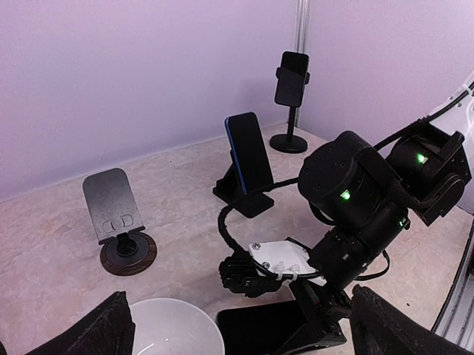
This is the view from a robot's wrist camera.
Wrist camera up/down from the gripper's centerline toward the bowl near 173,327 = Down.
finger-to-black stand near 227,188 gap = 44.0 cm.
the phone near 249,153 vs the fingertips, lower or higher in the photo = Higher.
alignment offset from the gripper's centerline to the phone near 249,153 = Right: 2.1 cm and down: 7.5 cm.
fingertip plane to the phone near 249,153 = 36.6 cm.
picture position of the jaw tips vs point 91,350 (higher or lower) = Higher.
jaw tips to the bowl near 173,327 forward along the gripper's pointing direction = 8.0 cm.
